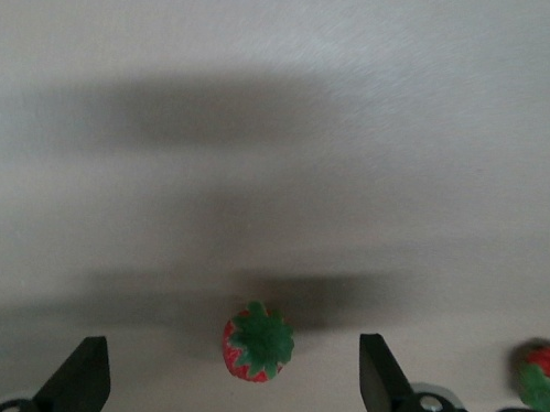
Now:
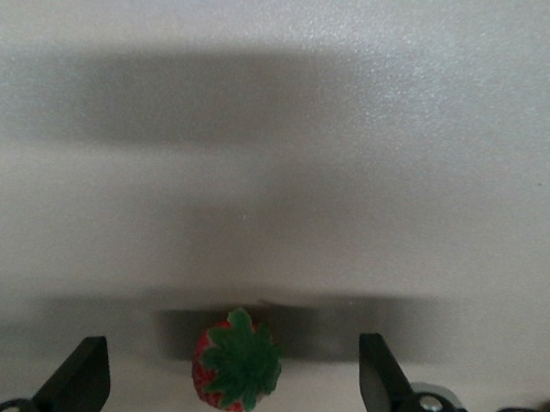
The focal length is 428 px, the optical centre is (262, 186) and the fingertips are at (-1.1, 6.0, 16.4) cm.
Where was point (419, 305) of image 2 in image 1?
[399, 279]
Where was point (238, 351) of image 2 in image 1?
[257, 331]
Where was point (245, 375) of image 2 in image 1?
[264, 349]
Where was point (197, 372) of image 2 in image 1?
[227, 352]
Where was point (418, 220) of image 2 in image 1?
[387, 211]
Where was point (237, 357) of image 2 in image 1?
[256, 336]
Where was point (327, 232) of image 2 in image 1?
[317, 226]
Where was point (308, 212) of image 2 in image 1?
[299, 207]
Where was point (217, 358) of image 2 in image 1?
[241, 338]
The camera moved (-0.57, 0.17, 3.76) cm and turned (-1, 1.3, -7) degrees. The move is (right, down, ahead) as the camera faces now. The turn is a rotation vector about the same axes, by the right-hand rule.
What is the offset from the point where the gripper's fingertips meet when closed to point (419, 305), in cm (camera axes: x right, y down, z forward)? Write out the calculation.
Match in image 1: (399, 279)
Lens distortion: small
With the camera's turn undone = (399, 279) rotated by (1, -1.3, 7) degrees = (376, 286)
Shift in x = 376 - 419 = -43 px
Pixels from centre = 376 - 262 = 114 px
Depth = (focal length * move right - pixels from centre * move ahead) / shift = (428 * (-0.57) - 114 * 3.76) / (-43) = (-243.96 - 428.64) / (-43) = -672.6 / (-43) = 15.6 cm
Right of the camera = (x - centre x) * depth / focal length = (419 - 262) * 15.6 / 428 = 5.7 cm
Down from the camera = (y - centre y) * depth / focal length = (305 - 186) * 15.6 / 428 = 4.3 cm
Offset = (right, down, depth) - fingertips = (5.7, 4.3, 15.6) - (-1.1, 6.0, 16.4) = (6.8, -1.7, -0.8) cm
Between the fingers? no
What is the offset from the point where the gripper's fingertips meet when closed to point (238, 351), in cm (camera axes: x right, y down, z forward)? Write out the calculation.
Match in image 1: (257, 331)
Lens distortion: small
With the camera's turn undone = (257, 331) rotated by (1, -1.3, 7) degrees = (230, 321)
Shift in y = 321 - 351 = -30 px
Pixels from centre = 321 - 186 = 135 px
Depth = (focal length * move down - pixels from centre * move ahead) / shift = (428 * 0.17 - 135 * 3.76) / (-30) = (72.76 - 507.6) / (-30) = -434.84 / (-30) = 14.5 cm
Right of the camera = (x - centre x) * depth / focal length = (238 - 262) * 14.5 / 428 = -0.8 cm
Down from the camera = (y - centre y) * depth / focal length = (351 - 186) * 14.5 / 428 = 5.6 cm
Offset = (right, down, depth) - fingertips = (-0.8, 5.6, 14.5) - (-1.1, 6.0, 16.4) = (0.3, -0.4, -1.9) cm
Between the fingers? yes
